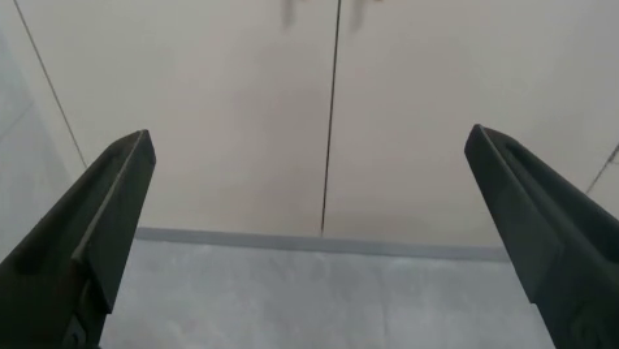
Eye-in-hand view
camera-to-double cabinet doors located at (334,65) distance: 19.5 inches
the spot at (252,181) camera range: 25.0 inches
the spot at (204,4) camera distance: 17.4 inches
